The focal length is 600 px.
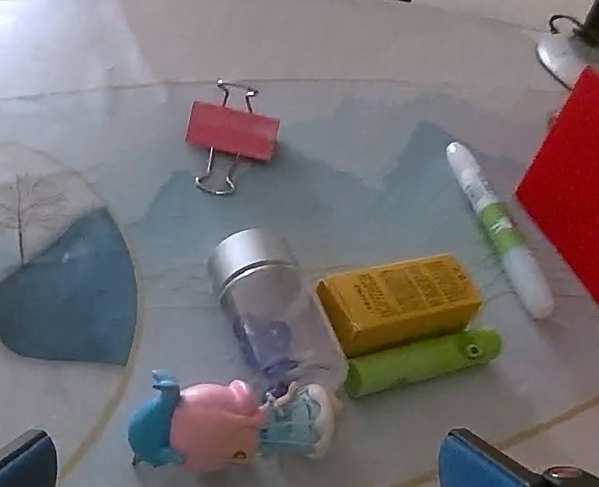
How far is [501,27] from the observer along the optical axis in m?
0.649

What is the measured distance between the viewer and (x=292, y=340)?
21.5 cm

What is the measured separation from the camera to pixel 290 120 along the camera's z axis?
0.377 metres

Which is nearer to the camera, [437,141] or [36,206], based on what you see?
[36,206]

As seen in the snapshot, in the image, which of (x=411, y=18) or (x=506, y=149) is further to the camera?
(x=411, y=18)

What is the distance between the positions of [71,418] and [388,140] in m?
0.270

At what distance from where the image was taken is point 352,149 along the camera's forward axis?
37.0 cm

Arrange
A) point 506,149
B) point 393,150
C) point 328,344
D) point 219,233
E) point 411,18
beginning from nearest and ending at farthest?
point 328,344
point 219,233
point 393,150
point 506,149
point 411,18

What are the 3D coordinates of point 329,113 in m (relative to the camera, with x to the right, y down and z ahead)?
(0.021, -0.087, 0.395)

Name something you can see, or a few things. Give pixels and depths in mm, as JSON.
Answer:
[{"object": "pink pig toy", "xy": [228, 428], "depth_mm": 184}, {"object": "red binder clip", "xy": [233, 132], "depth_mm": 325}, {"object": "silver cap", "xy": [251, 258], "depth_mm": 233}, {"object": "white-and-green pen", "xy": [497, 231], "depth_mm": 328}]

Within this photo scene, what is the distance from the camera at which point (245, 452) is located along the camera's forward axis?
0.189 metres

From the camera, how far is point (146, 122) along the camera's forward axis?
0.340m

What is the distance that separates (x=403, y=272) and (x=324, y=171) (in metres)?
0.109

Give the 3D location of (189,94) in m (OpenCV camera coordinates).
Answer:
(-0.068, -0.095, 0.371)

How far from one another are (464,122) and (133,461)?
348 mm

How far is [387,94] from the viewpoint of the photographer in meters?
0.439

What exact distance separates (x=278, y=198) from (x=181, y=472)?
16.2cm

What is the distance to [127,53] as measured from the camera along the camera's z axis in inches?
15.53
